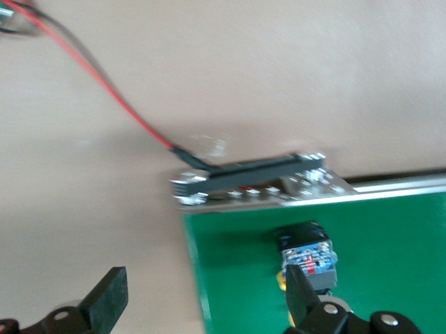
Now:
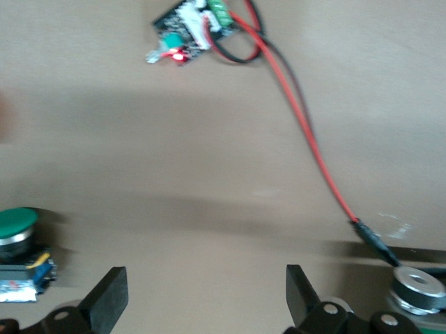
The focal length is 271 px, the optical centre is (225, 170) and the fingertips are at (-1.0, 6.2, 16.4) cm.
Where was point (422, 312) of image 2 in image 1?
[192, 200]
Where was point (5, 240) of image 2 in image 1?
out of view
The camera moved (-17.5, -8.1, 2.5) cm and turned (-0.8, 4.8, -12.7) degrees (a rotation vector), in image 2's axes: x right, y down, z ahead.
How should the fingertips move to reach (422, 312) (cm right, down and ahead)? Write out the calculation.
In image 1: (192, 200)
Lens distortion: small
Corrected for the turn = (192, 200) rotated by (0.8, -4.8, 12.7) degrees = (163, 186)
Shift in x = 163 - 422 = -259 px
Pixels from centre = 163 - 225 = -62 px
Depth = (focal length * move right - pixels from centre * move ahead) / shift = (271 * (-17.5) - (-62) * 2.5) / (-259) = (-4742.5 - (-155)) / (-259) = -4587.5 / (-259) = 17.7 cm
Right of the camera: about 13.0 cm
Down from the camera: about 9.4 cm
Offset = (right, down, depth) - fingertips = (13.0, 9.4, 17.7) - (-1.0, 6.2, 16.4) = (14.0, 3.2, 1.3) cm
Between the fingers? no
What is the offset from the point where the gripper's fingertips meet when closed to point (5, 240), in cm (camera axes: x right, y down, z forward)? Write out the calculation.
In image 1: out of view, so can't triangulate
Depth by eye: about 21.5 cm
Right of the camera: about -17.6 cm
Down from the camera: about 5.7 cm
Offset = (right, down, depth) - fingertips = (-17.6, 5.7, 21.5) - (-1.0, 6.2, 16.4) = (-16.6, -0.5, 5.1) cm
Between the fingers? no
